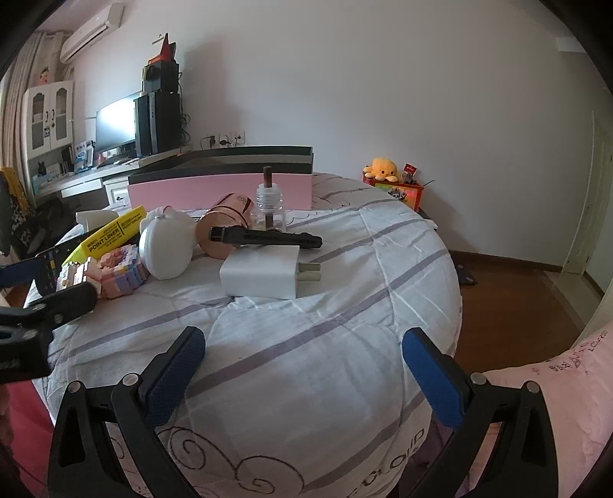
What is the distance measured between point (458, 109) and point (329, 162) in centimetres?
95.8

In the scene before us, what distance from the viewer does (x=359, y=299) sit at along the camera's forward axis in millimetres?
149

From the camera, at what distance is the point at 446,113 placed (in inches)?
41.32

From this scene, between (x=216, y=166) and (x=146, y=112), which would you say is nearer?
(x=216, y=166)

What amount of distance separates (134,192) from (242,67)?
4.193ft

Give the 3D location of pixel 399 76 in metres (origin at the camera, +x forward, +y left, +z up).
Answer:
(0.977, -0.575, 1.091)

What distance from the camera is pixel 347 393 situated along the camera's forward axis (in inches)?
3.68

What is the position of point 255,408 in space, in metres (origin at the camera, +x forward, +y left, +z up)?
(0.086, 0.020, -0.062)

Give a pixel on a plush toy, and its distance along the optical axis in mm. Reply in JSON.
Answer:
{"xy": [381, 168], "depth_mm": 1127}

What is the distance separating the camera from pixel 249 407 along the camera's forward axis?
0.282 ft

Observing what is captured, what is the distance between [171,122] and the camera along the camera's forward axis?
103.7 cm

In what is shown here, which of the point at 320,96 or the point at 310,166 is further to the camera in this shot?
the point at 320,96

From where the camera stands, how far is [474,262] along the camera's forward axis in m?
1.558

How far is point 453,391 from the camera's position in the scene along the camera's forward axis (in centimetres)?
6.1

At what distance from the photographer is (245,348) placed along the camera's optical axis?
113 mm

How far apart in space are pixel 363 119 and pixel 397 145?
0.258 meters

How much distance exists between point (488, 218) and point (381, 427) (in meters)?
1.941

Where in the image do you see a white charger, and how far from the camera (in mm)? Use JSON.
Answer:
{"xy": [264, 272], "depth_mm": 143}

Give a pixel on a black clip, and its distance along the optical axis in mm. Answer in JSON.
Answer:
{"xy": [267, 238], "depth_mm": 166}

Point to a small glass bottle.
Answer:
(267, 208)

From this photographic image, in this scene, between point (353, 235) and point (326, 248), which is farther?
point (353, 235)
